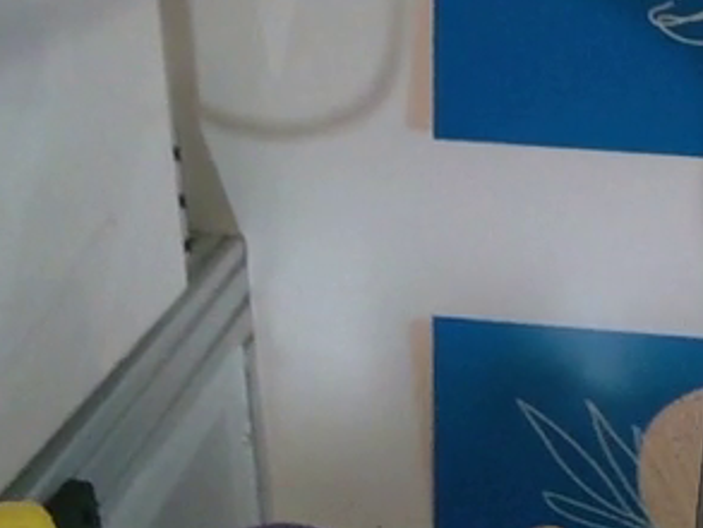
[request] Is the point at [77, 363] more than 20 centimetres from where the picture was taken? Answer yes or no.
[reply] yes
[request] How much distance separates the camera from the point at [615, 354]? Reply in plain English.
[reply] Roughly 60.6 centimetres.
[request] Along the viewing direction, how far away is the point at [548, 375]? Reply in plain English.
[reply] 62.5 centimetres or so.
[request] depth of the point at [154, 411]
Reply in plain English.
[reply] 52.9 centimetres, roughly.
[request] Which is the more distant of the point at [380, 183] and the point at [125, 42]? Reply in plain English.
[reply] The point at [380, 183] is the farther one.
[request] For this image, determine the depth of the point at [553, 428]. Reply in plain English.
[reply] It's about 64.5 centimetres away.
[request] Now find how far the point at [125, 42] is from the point at [553, 428]. Reply in plain English.
[reply] The distance is about 37.6 centimetres.
[request] Please determine how far apart the point at [77, 363] and the point at [380, 183] are. Reply in plain English.
[reply] roughly 21.7 centimetres
